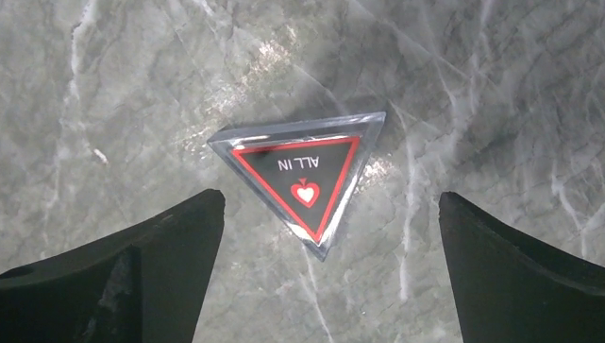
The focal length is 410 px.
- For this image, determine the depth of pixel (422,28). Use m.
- 0.136 meters
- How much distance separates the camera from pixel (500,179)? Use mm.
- 153 millimeters
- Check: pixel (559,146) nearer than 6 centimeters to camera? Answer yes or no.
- No
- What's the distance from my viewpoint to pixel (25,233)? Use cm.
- 23.8 centimeters
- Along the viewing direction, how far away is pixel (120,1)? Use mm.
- 161 millimeters
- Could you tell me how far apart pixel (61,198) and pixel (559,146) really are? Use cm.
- 22.9 centimeters
